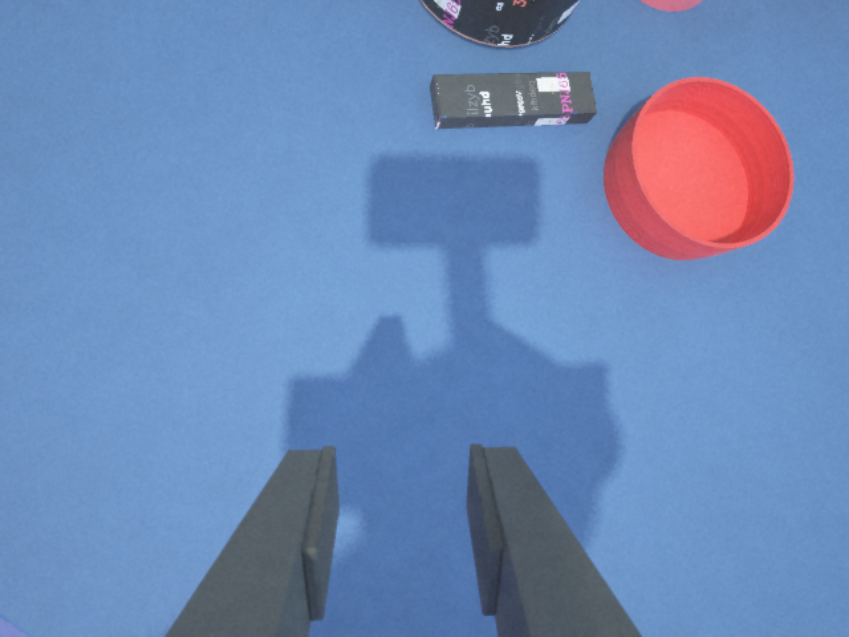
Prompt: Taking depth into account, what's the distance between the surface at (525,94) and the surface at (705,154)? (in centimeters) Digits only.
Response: 8.0

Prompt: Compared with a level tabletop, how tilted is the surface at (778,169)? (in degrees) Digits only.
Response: 89

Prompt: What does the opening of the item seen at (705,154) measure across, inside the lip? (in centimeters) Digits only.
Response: 6.3

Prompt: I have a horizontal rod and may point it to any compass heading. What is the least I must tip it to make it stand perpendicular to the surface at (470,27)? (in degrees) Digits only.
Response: 0

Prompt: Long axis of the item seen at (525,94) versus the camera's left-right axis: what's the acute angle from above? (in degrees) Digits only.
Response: 8

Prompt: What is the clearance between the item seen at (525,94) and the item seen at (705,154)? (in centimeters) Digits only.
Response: 1.2

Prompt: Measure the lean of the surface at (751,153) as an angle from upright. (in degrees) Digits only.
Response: 4

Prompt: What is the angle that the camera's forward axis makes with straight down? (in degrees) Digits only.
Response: 13

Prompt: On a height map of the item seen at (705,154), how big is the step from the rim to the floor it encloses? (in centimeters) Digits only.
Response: 1.9

